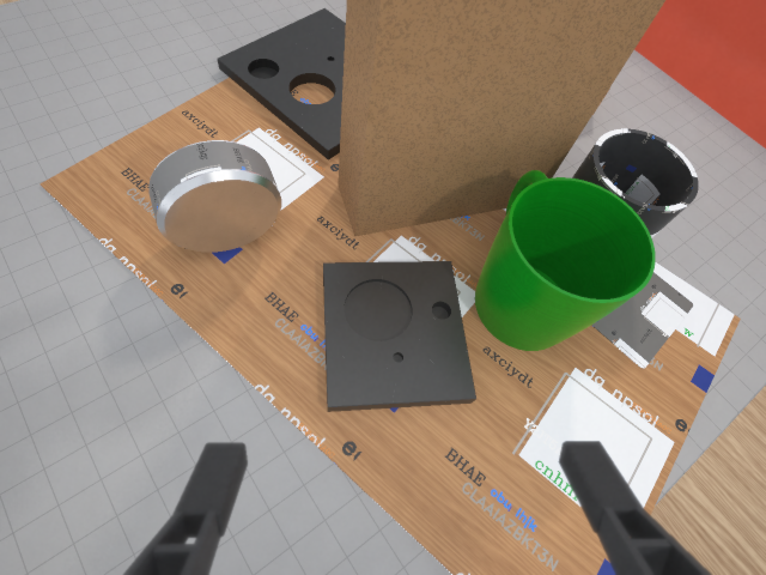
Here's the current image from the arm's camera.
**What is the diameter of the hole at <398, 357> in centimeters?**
0.7 cm

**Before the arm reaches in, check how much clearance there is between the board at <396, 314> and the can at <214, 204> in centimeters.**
4.8 cm

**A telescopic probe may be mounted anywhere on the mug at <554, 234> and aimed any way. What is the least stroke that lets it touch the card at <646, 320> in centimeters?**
1.5 cm

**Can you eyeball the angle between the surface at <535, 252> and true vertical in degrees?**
7°

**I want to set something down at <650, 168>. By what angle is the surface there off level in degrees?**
90°

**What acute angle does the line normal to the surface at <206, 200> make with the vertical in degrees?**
90°

